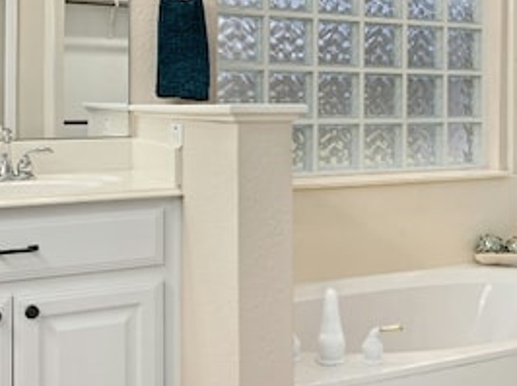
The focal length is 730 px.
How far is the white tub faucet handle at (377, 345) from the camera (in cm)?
184.9
